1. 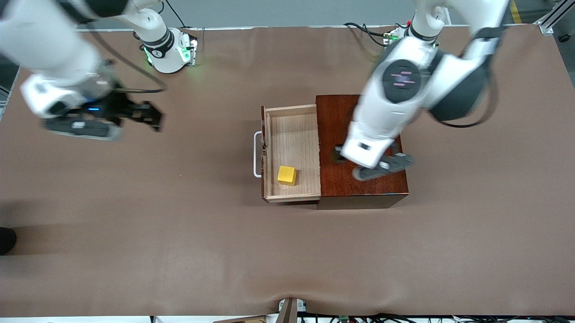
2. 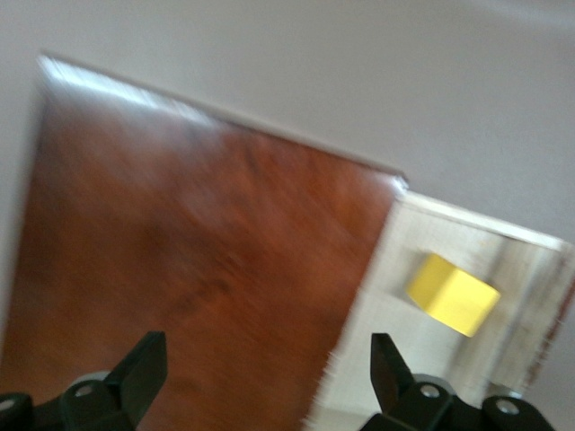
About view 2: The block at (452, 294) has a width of 0.049m.
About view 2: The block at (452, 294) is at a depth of 0.305m.
